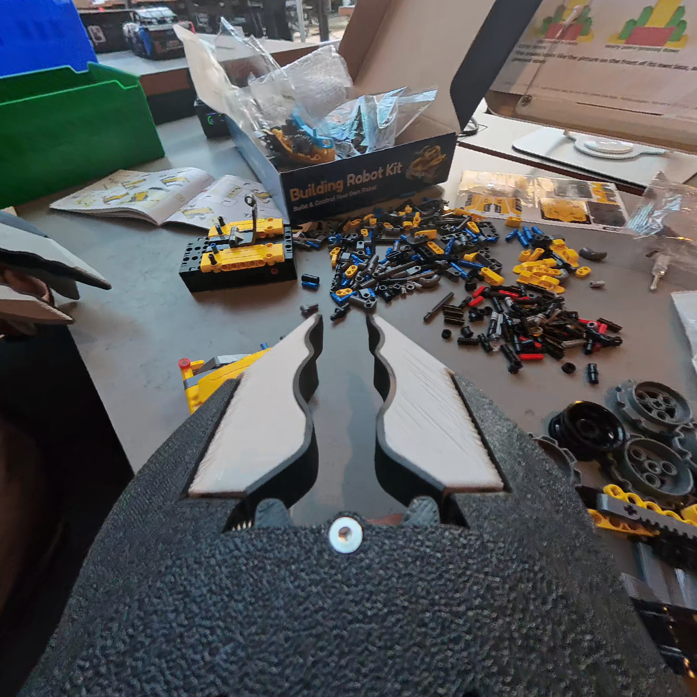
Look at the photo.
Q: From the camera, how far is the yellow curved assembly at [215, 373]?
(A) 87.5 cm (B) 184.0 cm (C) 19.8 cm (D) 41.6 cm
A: C
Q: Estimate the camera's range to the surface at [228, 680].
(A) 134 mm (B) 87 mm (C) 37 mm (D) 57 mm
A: C
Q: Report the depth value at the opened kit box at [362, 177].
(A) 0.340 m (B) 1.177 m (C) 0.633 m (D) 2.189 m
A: A
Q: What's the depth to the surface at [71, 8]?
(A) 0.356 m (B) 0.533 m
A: B
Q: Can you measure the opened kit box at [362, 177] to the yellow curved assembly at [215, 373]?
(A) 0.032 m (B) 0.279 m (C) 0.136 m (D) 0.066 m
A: B
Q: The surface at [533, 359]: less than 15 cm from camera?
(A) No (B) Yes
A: A
